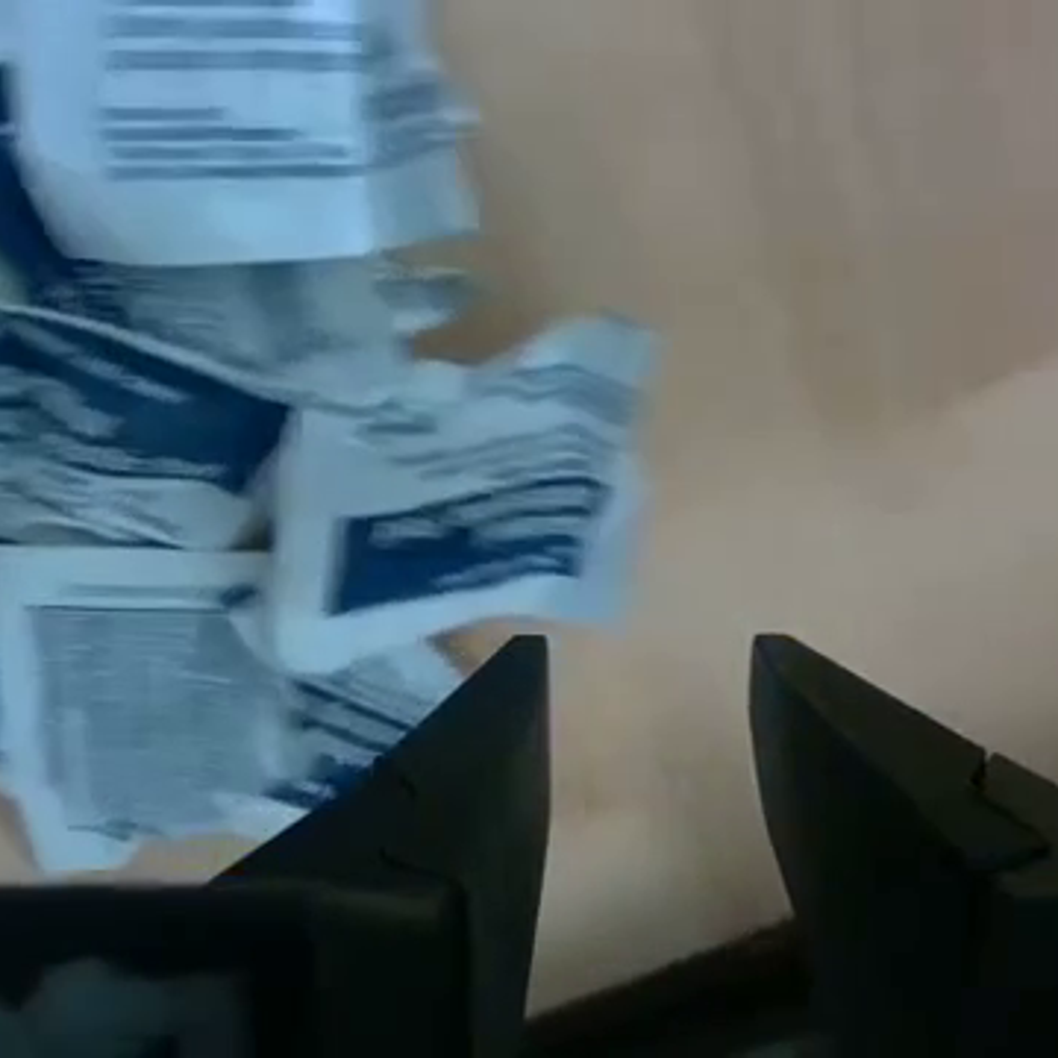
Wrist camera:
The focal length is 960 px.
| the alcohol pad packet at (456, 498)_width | 4.6 cm. |
